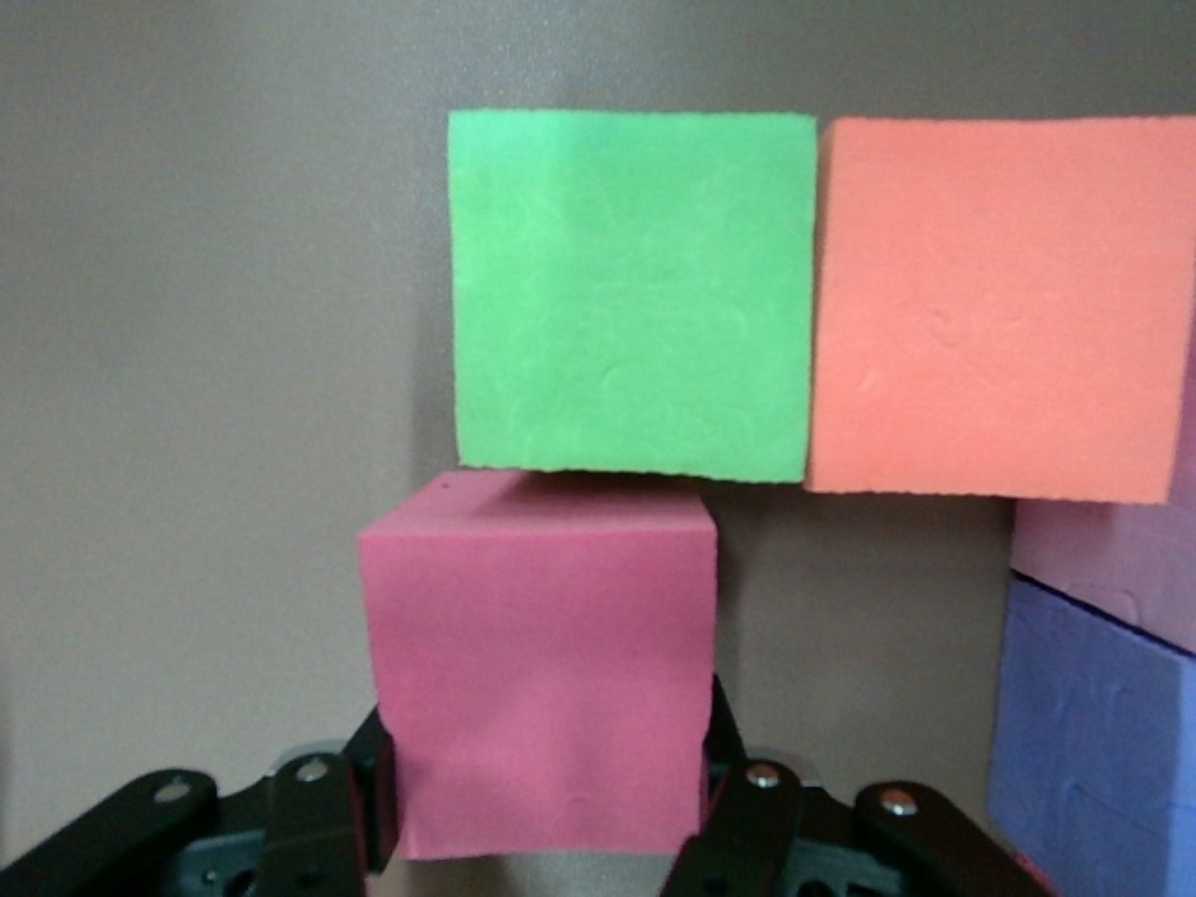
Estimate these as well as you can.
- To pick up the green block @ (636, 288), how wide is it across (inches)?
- Something like 2.3 inches.
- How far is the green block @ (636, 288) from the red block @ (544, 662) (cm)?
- Roughly 6.3 centimetres in a straight line.
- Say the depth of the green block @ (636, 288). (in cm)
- The camera is 11.7 centimetres from the green block @ (636, 288).
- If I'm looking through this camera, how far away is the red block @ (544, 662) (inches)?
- I'd estimate 4.7 inches.
